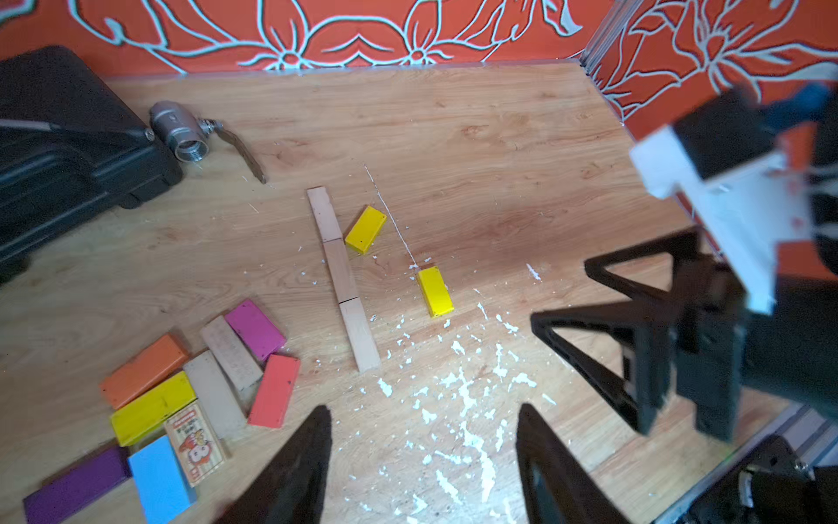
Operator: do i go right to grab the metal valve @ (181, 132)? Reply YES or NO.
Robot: NO
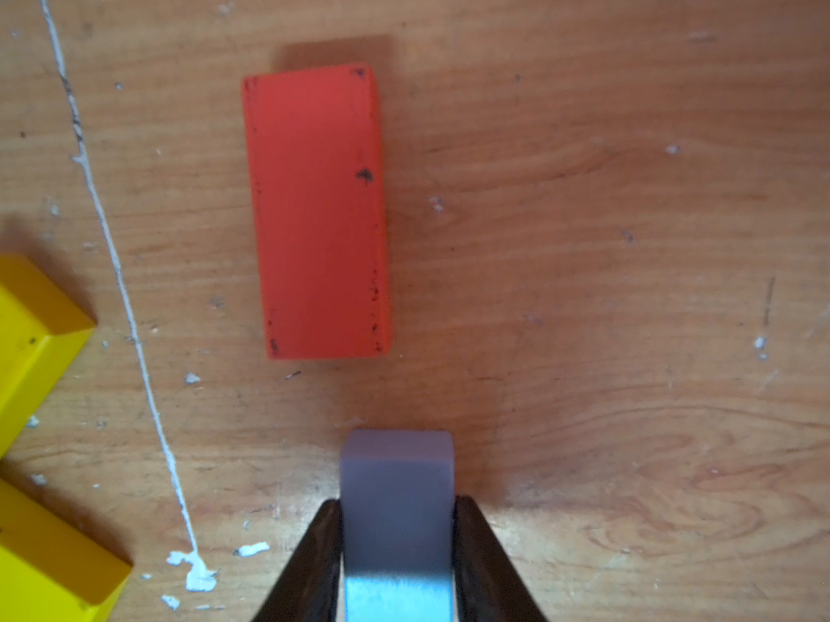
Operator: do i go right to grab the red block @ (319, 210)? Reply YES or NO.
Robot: NO
